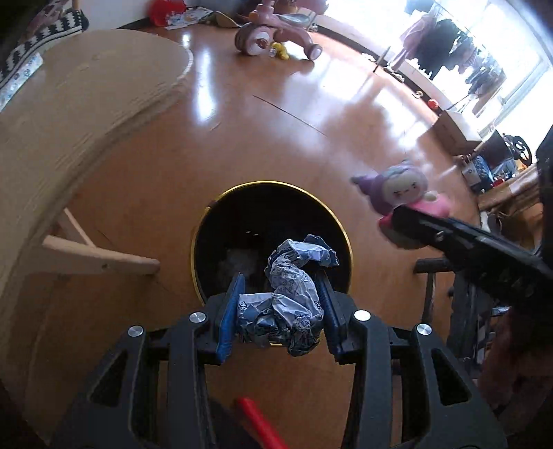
<question>Which is further into the scene, point [316, 83] or point [303, 331]?</question>
<answer>point [316, 83]</answer>
<question>How far is point [252, 151] from where the picture was taken in cm?</question>
<answer>69.7</answer>
<question>How far does the camera sit from point [328, 252] in cm?</question>
<answer>12.4</answer>
